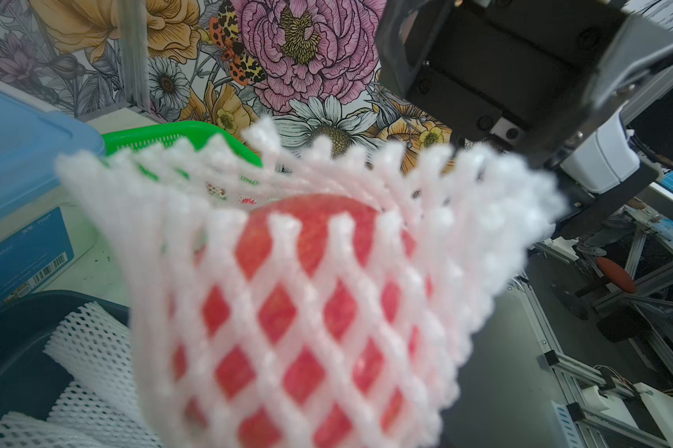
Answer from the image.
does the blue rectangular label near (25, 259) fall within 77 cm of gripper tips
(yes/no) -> Yes
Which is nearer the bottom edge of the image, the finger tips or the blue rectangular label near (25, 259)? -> The finger tips
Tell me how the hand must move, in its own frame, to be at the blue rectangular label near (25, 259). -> Left: 35.0 cm, then down: 7.9 cm, then forward: 18.4 cm
